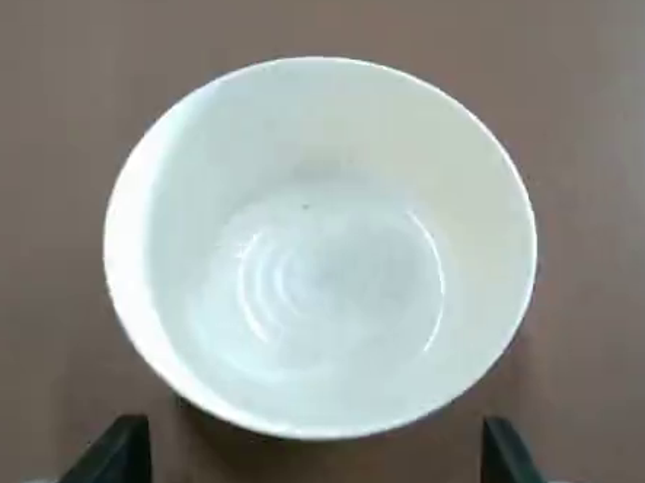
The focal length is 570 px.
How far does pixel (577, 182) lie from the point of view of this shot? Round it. 22 centimetres
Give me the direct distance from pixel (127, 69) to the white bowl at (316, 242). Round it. 12 centimetres
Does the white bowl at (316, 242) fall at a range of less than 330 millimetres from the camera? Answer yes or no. Yes
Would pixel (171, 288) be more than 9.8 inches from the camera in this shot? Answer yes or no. No
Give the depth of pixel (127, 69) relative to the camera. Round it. 24 centimetres
